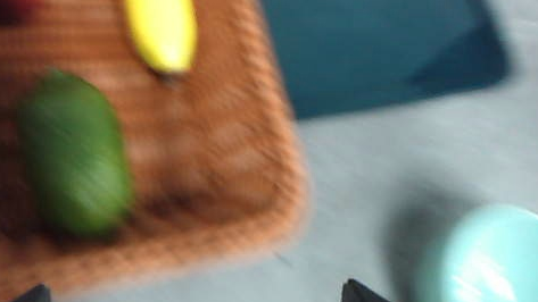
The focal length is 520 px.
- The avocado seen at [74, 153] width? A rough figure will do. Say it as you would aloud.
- Five centimetres
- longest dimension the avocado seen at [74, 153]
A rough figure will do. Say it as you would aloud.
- Nine centimetres
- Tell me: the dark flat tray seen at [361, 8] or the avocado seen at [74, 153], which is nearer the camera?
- The avocado
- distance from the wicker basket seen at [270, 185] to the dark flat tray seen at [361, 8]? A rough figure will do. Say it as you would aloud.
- Twenty centimetres
